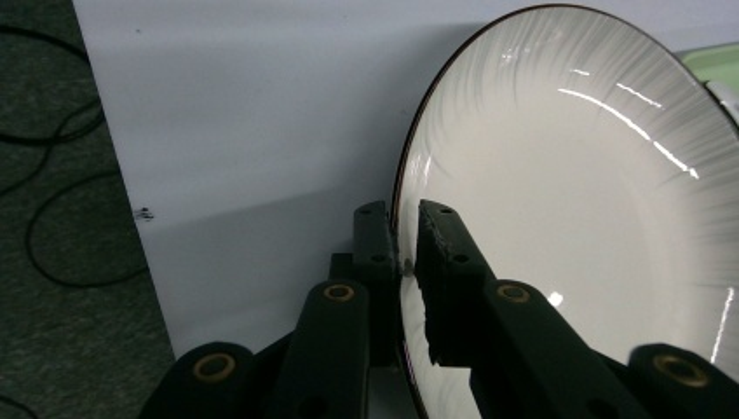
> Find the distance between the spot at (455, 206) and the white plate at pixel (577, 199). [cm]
7
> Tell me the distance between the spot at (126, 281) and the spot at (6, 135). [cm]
31
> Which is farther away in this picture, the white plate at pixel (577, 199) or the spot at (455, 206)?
white plate at pixel (577, 199)
